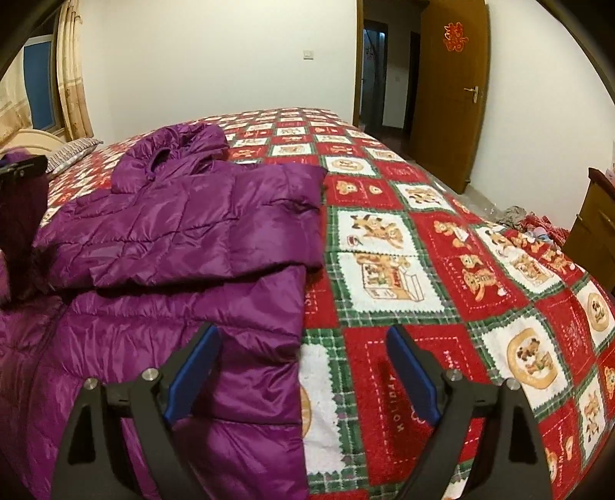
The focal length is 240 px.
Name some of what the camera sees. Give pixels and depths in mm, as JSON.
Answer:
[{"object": "purple puffer jacket", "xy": [184, 238], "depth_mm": 186}]

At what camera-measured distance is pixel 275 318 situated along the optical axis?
4.89 inches

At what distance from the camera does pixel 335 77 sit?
5.270 feet

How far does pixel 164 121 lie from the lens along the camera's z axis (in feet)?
5.261

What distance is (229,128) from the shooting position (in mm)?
663

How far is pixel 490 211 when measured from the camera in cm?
135.8

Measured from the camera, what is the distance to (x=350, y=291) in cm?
16.6

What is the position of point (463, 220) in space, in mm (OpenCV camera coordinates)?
(210, -55, 249)

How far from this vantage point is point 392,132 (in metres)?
3.219

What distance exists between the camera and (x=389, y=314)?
15.0cm

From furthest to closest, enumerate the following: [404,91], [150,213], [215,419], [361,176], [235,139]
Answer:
[404,91] > [235,139] > [361,176] > [150,213] > [215,419]

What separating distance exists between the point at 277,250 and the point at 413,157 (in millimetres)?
2770

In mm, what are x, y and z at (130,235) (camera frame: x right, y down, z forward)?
(-174, -28, 195)

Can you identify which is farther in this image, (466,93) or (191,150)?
(466,93)

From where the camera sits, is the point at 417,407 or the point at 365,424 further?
the point at 365,424

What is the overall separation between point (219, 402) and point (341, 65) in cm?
234.8

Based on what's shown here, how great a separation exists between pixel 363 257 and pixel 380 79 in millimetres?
3947

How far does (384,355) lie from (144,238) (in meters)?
0.225
